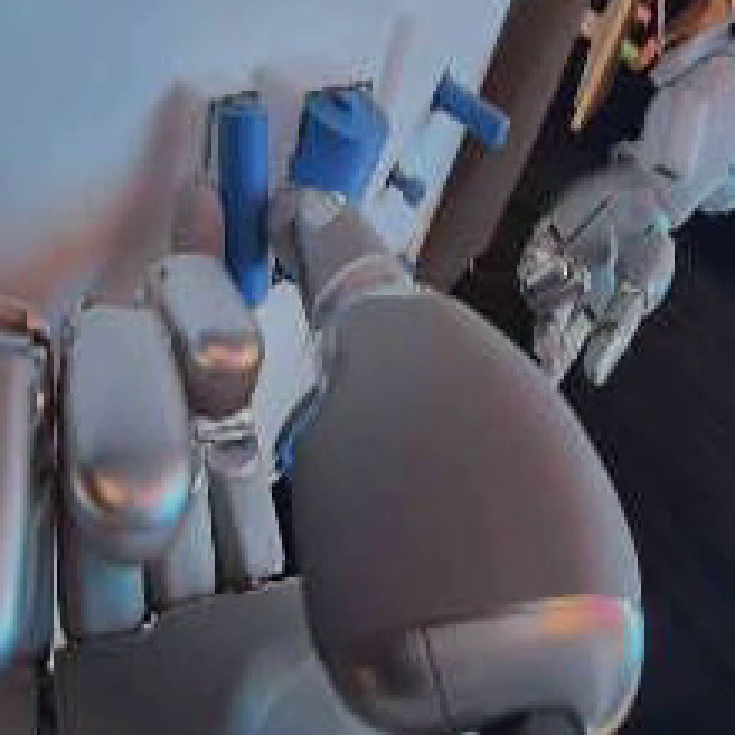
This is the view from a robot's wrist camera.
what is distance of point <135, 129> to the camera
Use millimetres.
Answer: about 109 millimetres
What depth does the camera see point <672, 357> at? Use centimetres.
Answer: about 151.9 centimetres
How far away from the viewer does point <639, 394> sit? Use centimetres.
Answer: about 134.1 centimetres
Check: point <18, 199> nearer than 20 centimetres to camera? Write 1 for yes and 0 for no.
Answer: 1
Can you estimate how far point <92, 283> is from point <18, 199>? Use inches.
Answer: about 1.5 inches
